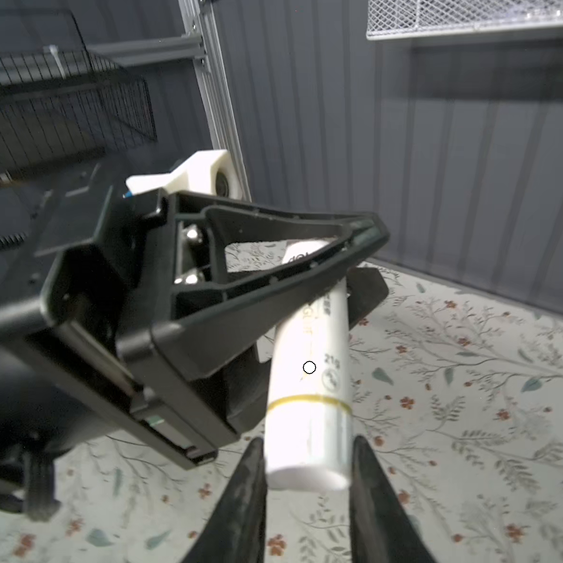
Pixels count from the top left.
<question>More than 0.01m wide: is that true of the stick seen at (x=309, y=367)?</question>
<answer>yes</answer>
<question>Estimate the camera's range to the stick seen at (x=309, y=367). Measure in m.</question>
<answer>0.09m</answer>
